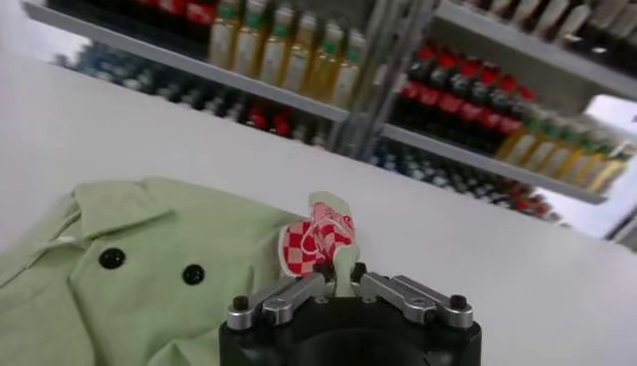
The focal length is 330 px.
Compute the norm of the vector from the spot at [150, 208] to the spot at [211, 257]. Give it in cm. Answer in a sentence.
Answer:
That's roughly 7.9 cm.
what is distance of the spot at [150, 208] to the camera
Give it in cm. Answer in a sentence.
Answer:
That's 30.9 cm.
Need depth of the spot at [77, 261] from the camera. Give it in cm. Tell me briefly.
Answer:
About 24.7 cm.
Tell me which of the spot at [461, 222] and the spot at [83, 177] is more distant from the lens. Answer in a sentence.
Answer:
The spot at [461, 222] is the farther one.
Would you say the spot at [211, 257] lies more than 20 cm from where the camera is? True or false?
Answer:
true
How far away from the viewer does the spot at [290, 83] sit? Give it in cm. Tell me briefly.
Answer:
94.6 cm or so.
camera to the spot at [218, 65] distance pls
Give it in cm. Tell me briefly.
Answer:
Depth: 91.5 cm.
